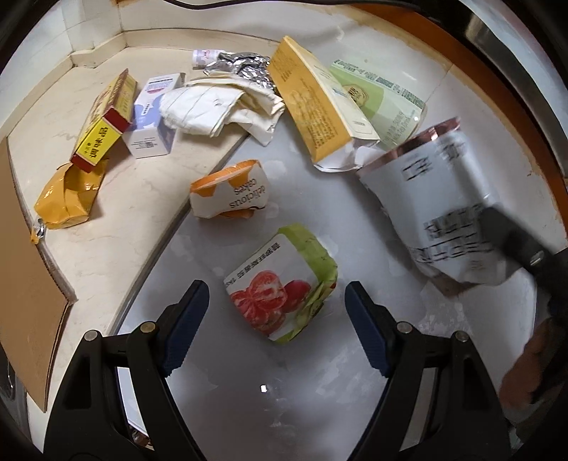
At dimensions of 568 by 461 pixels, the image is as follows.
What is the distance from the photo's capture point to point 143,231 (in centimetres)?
13.7

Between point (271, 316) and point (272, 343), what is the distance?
3.4 centimetres

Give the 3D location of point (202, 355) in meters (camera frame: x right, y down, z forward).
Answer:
(-0.055, 0.085, 0.121)

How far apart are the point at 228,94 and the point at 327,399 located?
23.8 cm

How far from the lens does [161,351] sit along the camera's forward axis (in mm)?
61

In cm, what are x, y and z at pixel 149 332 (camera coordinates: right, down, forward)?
(-5.2, 4.0, 6.5)

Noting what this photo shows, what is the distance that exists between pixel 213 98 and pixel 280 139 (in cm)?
7.5

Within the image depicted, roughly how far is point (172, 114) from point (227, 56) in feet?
0.359

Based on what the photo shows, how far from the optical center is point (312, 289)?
4.75 inches

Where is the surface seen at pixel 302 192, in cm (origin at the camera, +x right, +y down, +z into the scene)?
(1.4, -2.8, 17.4)

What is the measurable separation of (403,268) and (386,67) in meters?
0.229

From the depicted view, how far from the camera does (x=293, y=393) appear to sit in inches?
4.85

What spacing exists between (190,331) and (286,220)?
0.103m

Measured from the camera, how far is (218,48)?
0.236m

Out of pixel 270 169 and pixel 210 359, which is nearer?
pixel 210 359

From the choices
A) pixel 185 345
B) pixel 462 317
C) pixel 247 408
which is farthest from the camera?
pixel 462 317

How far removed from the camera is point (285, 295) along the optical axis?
0.116 metres

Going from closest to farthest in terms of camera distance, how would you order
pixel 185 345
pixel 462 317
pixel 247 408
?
pixel 185 345, pixel 247 408, pixel 462 317

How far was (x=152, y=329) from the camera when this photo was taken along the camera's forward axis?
6.7 cm

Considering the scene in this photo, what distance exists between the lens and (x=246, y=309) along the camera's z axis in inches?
4.48

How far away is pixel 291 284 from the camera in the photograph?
0.118 metres

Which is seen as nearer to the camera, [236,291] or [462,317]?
[236,291]

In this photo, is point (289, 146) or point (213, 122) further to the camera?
point (289, 146)
